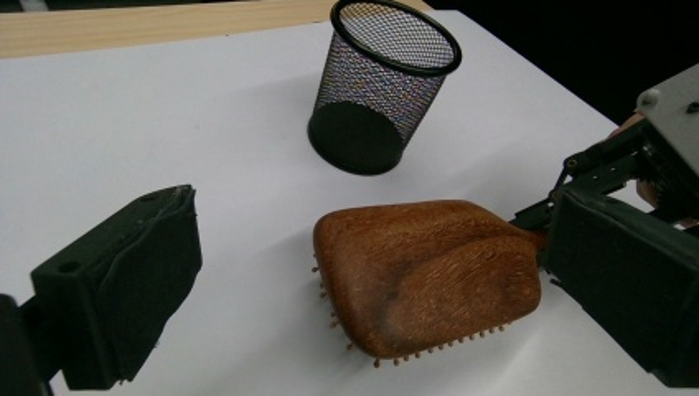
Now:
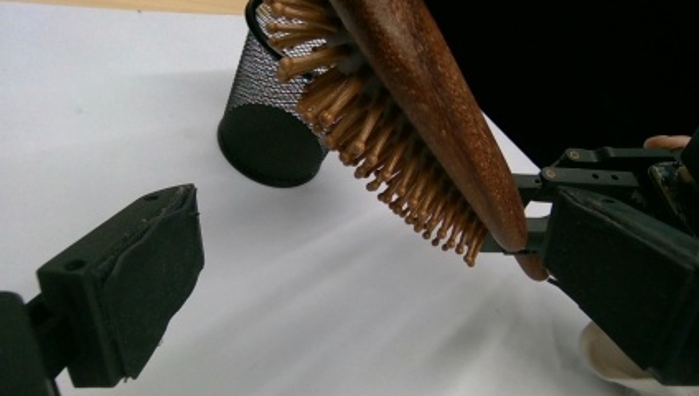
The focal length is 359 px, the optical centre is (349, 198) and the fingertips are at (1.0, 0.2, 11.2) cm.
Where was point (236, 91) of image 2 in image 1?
[322, 92]
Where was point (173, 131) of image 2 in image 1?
[271, 135]
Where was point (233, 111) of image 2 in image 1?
[319, 111]
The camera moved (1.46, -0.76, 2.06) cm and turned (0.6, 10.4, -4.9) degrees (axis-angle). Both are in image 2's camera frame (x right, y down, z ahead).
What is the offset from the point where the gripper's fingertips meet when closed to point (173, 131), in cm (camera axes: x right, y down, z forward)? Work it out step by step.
Match in image 1: (271, 135)
Lens distortion: small
With the camera's turn undone = (271, 135) rotated by (-0.6, -10.4, 4.9) degrees = (205, 126)
Disparity in x = 205 − 173 = 32 px
Pixels from centre = 205 − 349 = -144 px
Depth = (focal length × move right − pixels from centre × move ahead) ÷ disparity = (359 × 1.46 − (-144) × 2.06) ÷ 32 = (524.14 − (-296.64)) ÷ 32 = 820.78 ÷ 32 = 25.6 cm
Right of the camera = (x − centre x) × depth ÷ focal length = (173 − 349) × 25.6 ÷ 359 = -12.6 cm
Down from the camera = (y − centre y) × depth ÷ focal length = (131 − 198) × 25.6 ÷ 359 = -4.8 cm
Offset = (right, down, depth) − fingertips = (-12.6, -4.8, 25.6) − (1.0, 0.2, 11.2) = (-13.6, -5.0, 14.4) cm
Between the fingers? no
